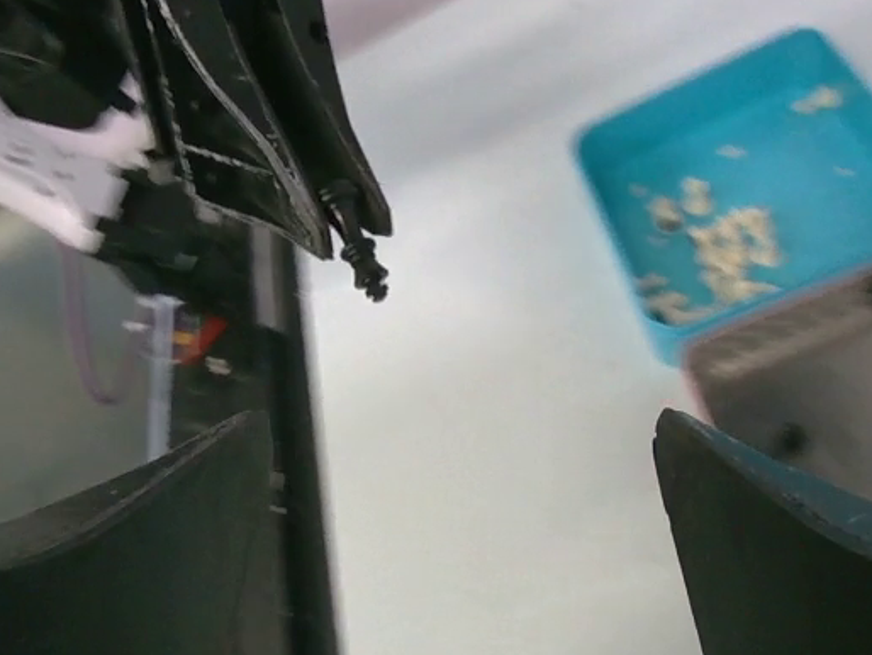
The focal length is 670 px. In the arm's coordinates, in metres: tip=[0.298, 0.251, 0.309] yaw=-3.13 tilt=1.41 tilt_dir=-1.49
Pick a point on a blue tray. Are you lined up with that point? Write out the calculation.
Blue tray: pixel (850, 192)
Going straight down, the gripper lands at: (652, 603)
Error right in the picture ≈ 0.166 m
Error up in the picture ≈ 0.249 m
Picture right, in the arm's axes = (cos(yaw), sin(yaw)) = (cos(-3.13), sin(-3.13)) = (-1.000, -0.012)
Picture up, in the arm's axes = (-sin(yaw), cos(yaw)) = (0.012, -1.000)
Move = error right × picture right + error up × picture up = 0.166 × (-1.000, -0.012) + 0.249 × (0.012, -1.000) = (-0.163, -0.251) m
New position = tip + move = (0.298, 0.251) + (-0.163, -0.251) = (0.135, 0.000) m
Length of the move = √((-0.163)² + (-0.251)²) = 0.299 m
Lined up (within 0.02 m)? 0.299 ≥ 0.02, so no
